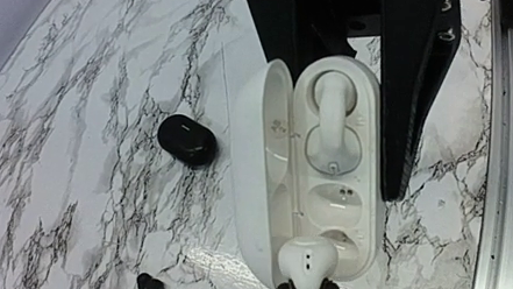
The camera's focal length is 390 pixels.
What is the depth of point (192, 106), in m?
0.40
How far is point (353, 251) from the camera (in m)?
0.11
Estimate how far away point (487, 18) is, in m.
0.39
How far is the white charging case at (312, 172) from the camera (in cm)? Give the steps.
Real size ≈ 3.9 cm
Endpoints: (233, 175), (379, 170)
Size in pixels = √((379 − 233)² + (175 − 170)²) = 146 px
Depth = focal length × real size ÷ size in pixels = 390 × 3.9 ÷ 146 = 10.4 cm
